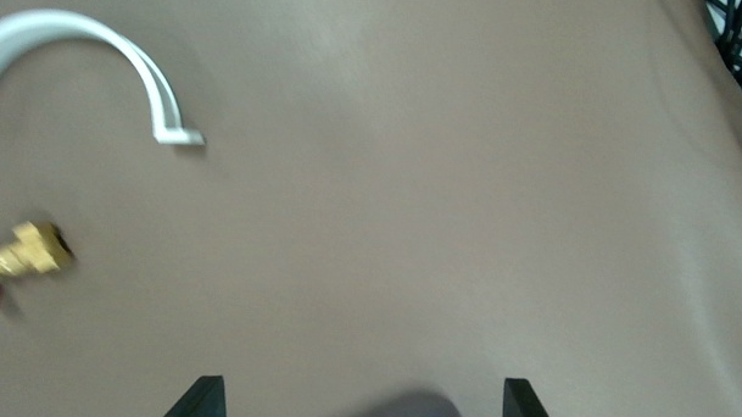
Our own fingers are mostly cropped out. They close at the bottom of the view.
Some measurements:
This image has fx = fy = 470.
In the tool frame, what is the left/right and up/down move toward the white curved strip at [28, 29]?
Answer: You'd move 259 millimetres to the left and 189 millimetres up.
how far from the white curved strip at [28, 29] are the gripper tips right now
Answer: Close to 377 millimetres.
